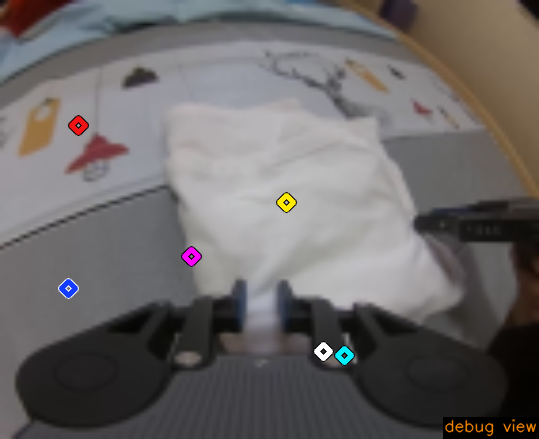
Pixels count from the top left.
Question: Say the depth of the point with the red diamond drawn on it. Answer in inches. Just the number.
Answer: 9.5

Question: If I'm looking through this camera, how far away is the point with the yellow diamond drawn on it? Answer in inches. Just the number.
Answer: 7.9

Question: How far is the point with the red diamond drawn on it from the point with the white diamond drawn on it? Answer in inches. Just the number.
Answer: 13.9

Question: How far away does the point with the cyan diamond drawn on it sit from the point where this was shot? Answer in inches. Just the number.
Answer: 2.4

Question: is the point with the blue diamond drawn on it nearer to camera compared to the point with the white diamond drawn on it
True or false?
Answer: False

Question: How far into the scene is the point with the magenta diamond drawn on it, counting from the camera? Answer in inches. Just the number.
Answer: 6.8

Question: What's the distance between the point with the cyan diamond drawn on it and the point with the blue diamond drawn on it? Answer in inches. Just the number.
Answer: 8.6

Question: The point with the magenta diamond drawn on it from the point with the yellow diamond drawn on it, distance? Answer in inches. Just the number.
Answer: 3.4

